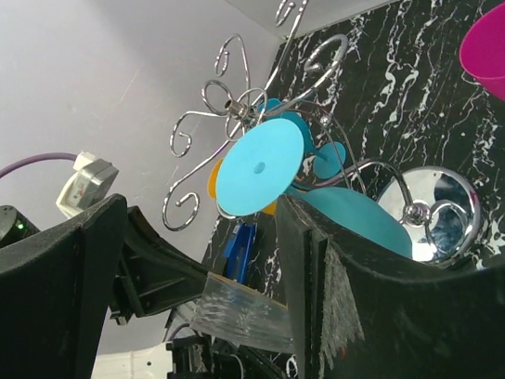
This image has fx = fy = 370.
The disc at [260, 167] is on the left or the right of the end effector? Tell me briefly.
Right, that's it.
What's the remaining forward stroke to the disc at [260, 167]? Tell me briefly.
Looks like 7.2 centimetres.
